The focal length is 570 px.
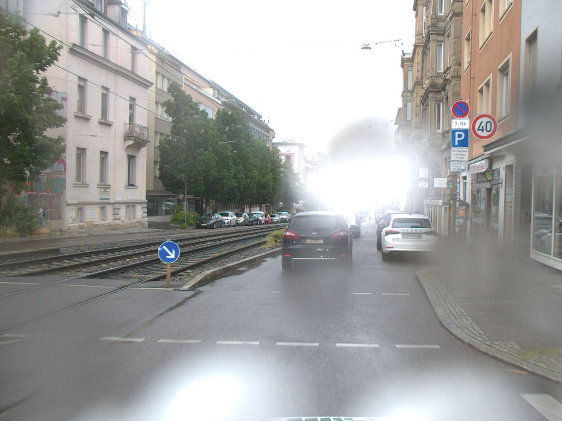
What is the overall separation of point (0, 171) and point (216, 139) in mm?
33166

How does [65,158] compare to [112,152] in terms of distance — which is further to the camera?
[112,152]

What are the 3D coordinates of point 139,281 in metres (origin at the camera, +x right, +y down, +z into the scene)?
(-3.36, 1.62, 13.65)

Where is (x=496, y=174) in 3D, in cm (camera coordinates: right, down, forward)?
(748, -118, 1941)

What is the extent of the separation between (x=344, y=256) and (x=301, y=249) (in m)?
1.01

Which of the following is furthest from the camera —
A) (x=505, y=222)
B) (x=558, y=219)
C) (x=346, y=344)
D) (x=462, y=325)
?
(x=505, y=222)

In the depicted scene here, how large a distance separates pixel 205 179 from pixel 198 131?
1223 centimetres

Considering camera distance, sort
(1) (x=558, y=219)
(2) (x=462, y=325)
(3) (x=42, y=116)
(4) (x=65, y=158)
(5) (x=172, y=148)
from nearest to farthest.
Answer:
1. (2) (x=462, y=325)
2. (1) (x=558, y=219)
3. (3) (x=42, y=116)
4. (4) (x=65, y=158)
5. (5) (x=172, y=148)

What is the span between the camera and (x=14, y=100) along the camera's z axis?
85.7ft

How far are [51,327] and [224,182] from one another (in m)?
53.9

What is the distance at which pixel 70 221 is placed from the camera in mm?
35641

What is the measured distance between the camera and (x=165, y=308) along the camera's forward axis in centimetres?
907

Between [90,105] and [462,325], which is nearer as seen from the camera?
[462,325]

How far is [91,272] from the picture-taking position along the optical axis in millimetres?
15238

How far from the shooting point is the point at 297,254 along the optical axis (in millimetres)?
13468

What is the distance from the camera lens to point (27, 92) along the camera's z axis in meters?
26.8

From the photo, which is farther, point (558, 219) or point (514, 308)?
point (558, 219)

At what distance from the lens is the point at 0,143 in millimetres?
27155

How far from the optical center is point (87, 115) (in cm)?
3766

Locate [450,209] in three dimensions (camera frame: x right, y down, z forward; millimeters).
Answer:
(9505, -63, 31555)

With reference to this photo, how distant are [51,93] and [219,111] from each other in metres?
40.0

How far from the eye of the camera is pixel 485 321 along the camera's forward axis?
24.7ft

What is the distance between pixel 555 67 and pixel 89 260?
49.6 ft
